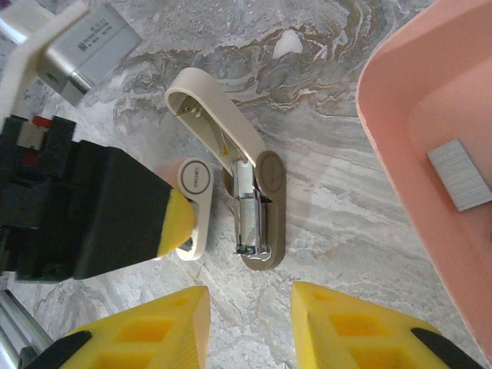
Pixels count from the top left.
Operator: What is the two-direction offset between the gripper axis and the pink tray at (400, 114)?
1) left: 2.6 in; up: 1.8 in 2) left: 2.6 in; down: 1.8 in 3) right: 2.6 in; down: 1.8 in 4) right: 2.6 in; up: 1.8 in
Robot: 4
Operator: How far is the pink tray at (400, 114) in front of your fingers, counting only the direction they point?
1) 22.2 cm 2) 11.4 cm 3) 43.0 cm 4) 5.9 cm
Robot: 4
